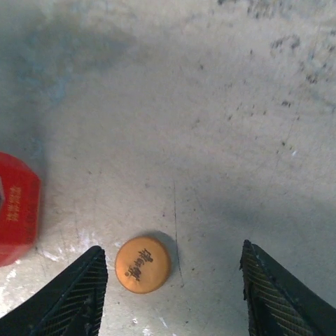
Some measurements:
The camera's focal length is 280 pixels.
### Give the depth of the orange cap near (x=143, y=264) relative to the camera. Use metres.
0.145 m

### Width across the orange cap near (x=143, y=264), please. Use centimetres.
3.0 cm

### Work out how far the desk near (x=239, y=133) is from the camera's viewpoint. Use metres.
0.175 m

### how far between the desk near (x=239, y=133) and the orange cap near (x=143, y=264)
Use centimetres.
9.8 cm

